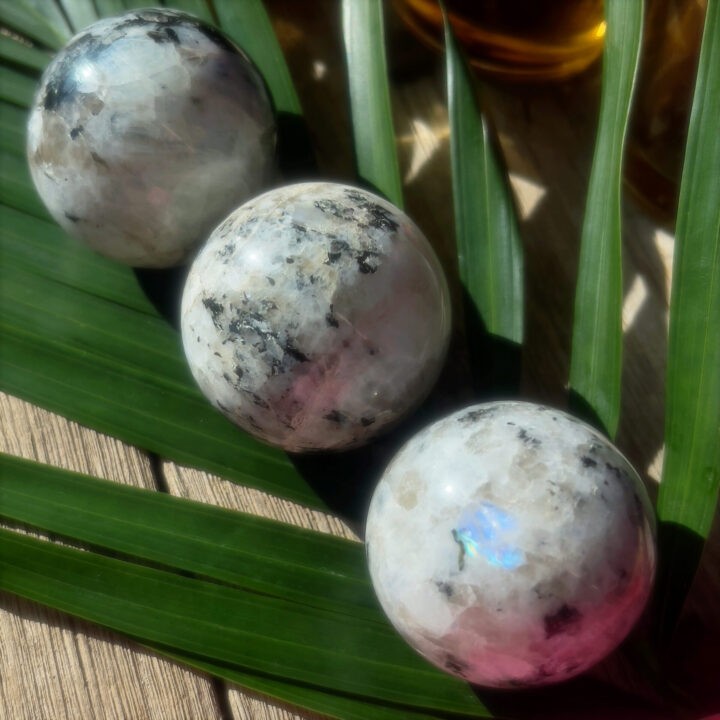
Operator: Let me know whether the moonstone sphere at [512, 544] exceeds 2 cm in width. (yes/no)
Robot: Yes
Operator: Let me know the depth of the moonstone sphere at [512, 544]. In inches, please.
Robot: 10.1 in
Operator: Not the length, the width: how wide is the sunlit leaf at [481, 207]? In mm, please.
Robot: 13 mm
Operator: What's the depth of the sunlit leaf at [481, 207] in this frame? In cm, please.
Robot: 32.1 cm
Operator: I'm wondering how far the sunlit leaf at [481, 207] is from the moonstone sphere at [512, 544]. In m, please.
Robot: 0.096 m
